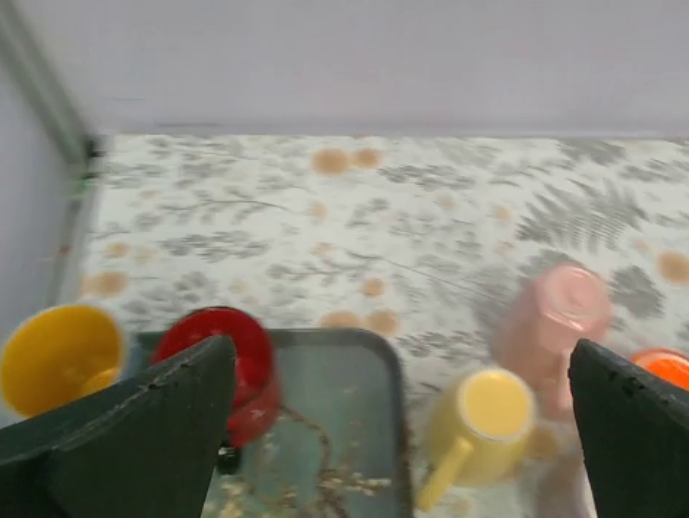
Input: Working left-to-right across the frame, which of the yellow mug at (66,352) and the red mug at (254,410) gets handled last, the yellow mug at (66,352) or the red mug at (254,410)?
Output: The red mug
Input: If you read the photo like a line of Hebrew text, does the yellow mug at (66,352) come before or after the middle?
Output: After
